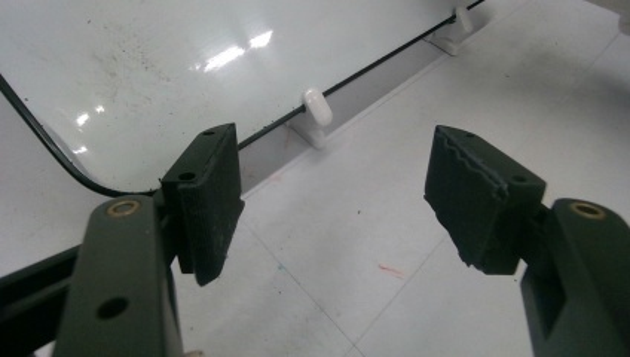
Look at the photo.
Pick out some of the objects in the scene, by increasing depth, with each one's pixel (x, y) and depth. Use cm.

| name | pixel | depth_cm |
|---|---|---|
| white board | [122, 88] | 13.4 |
| white plastic clip | [309, 127] | 19.6 |
| white plastic clip | [449, 37] | 27.6 |

